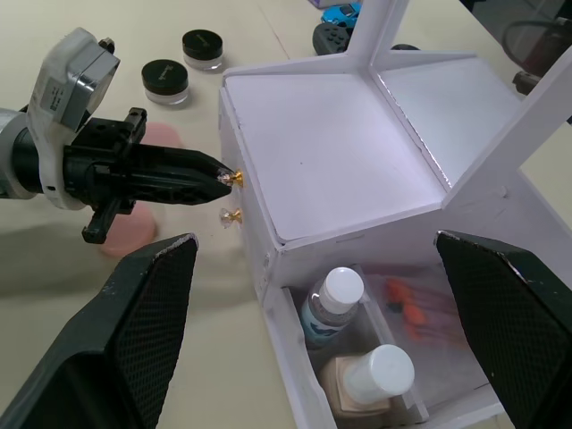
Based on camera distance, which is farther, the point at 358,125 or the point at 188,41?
the point at 188,41

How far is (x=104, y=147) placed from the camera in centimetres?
22.6

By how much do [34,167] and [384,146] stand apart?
0.790 ft

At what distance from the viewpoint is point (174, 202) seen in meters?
0.254

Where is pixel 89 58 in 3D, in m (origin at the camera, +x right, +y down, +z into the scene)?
(-0.105, -0.082, 0.185)

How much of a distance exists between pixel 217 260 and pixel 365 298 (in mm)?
141

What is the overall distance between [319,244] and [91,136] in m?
0.165

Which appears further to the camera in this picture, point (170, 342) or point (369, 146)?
point (369, 146)

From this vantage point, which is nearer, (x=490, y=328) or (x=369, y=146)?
(x=490, y=328)

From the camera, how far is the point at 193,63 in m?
0.460

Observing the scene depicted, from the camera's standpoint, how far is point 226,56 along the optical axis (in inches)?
19.02

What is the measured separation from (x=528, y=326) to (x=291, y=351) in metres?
0.202

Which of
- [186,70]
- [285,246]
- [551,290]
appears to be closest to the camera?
[551,290]

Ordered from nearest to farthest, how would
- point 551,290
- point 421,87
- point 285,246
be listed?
point 551,290 → point 285,246 → point 421,87

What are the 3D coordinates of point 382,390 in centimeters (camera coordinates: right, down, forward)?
(4.8, 9.0, 17.9)

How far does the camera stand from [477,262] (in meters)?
0.083

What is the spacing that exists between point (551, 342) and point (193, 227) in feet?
0.985

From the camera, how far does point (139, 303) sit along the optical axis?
0.212 feet

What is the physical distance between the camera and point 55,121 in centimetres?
19.4

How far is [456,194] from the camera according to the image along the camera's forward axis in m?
0.224

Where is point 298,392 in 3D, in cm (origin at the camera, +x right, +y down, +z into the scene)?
(0.8, 12.8, 24.9)

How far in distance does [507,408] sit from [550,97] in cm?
15.2

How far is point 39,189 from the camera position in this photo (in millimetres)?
238
